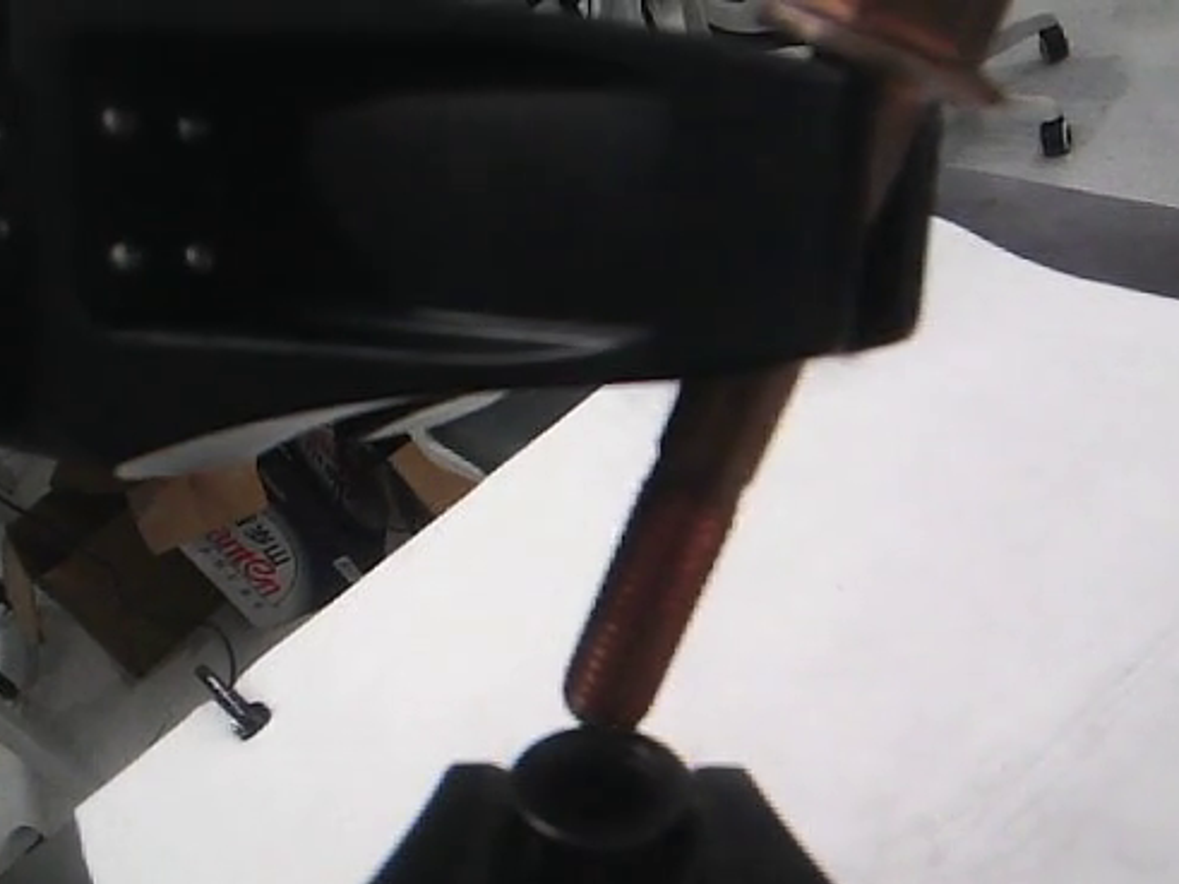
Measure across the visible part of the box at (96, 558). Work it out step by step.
Physical size ≈ 33.8 cm
Edges: (40, 502), (179, 641)
Apparent size = sqrt((179 - 40)^2 + (641 - 502)^2) = 197 px
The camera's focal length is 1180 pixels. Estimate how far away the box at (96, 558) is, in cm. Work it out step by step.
Distance from the camera = focal length * physical size / apparent size = 1180 * 33.8 / 197 = 202.5 cm
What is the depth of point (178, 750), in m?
0.687
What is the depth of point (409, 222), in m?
0.098
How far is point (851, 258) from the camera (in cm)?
8.7
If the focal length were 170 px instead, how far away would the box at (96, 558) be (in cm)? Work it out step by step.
Distance from the camera = focal length * physical size / apparent size = 170 * 33.8 / 197 = 29.2 cm
